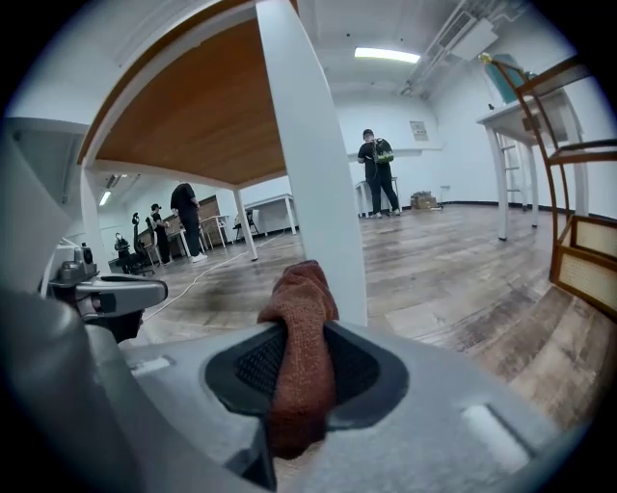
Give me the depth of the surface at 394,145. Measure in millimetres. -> 2717 millimetres
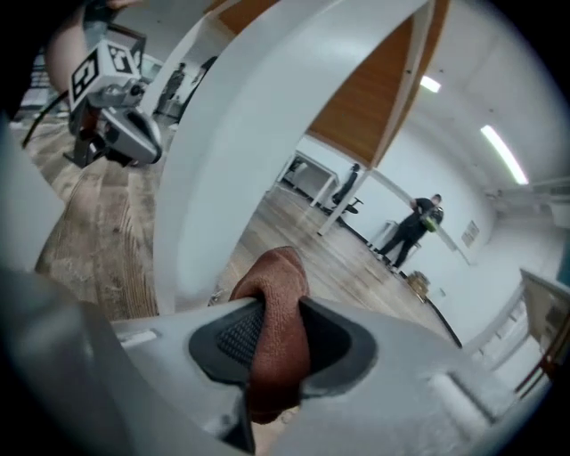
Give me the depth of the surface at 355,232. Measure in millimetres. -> 2998 millimetres
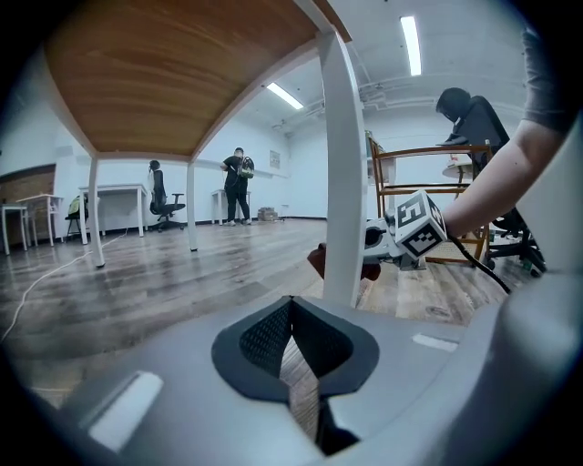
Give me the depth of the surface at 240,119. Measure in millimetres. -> 3027 millimetres
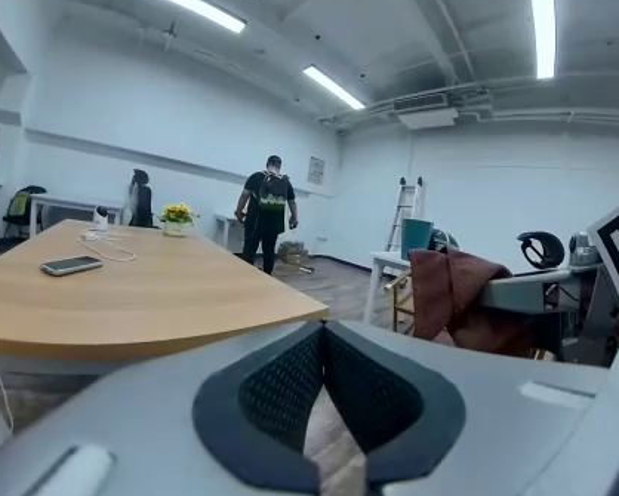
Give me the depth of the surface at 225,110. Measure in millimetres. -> 3061 millimetres
